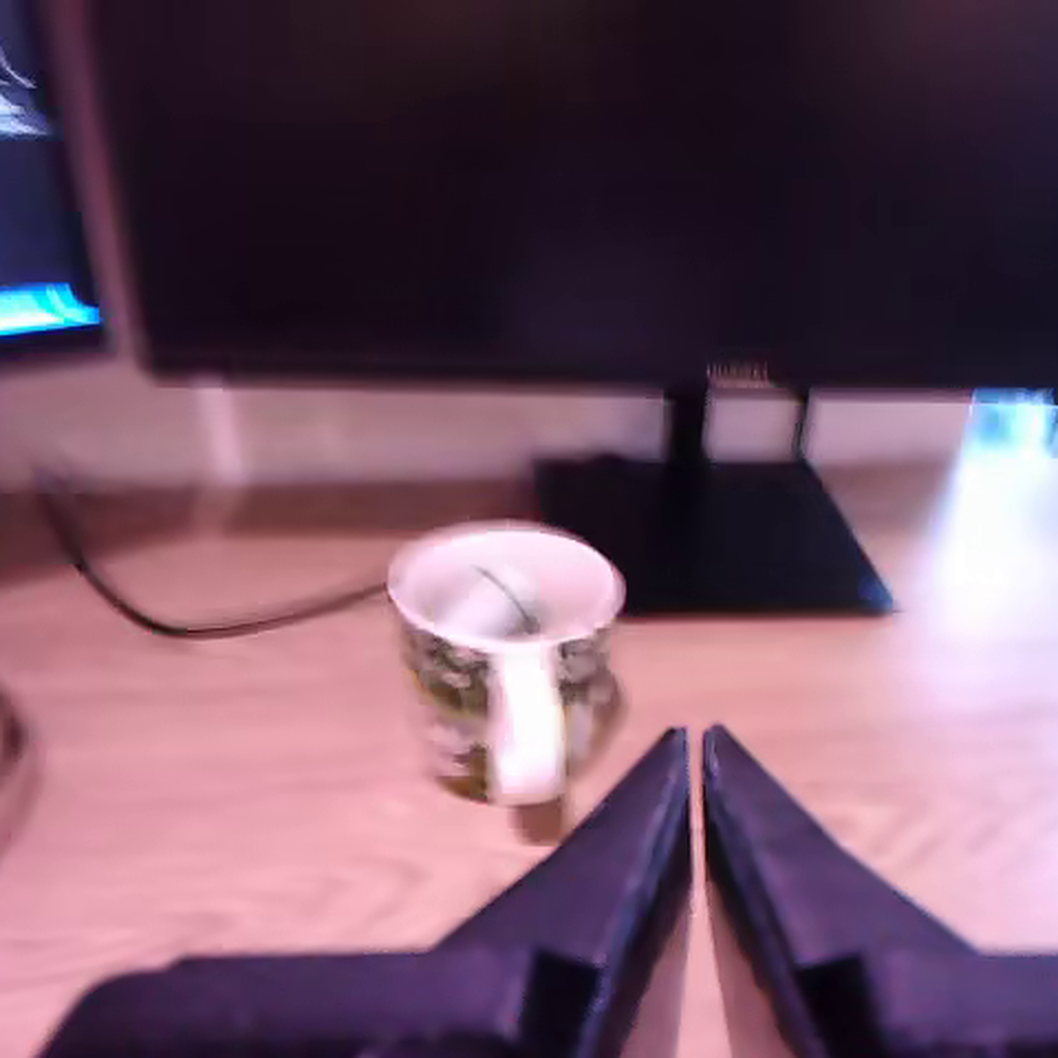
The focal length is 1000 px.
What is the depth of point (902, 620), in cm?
49.7
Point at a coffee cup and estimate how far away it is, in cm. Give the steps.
Pixel: (505, 655)
Edge pixels: (417, 686), (609, 636)
Size in pixels = √((609 − 417)² + (686 − 636)²) = 198 px
True size ≈ 7.1 cm
Depth = focal length × true size / size in pixels = 1000 × 7.1 / 198 = 35.9 cm
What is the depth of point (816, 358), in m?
0.478
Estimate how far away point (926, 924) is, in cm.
8.2
